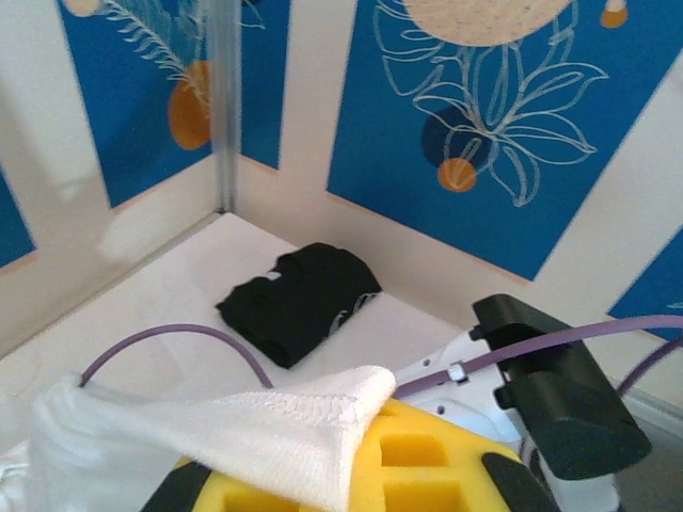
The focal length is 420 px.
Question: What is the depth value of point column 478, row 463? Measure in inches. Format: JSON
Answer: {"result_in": 2.4}

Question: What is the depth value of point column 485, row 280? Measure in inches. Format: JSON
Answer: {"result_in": 29.9}

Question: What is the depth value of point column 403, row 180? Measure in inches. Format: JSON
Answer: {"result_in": 28.8}

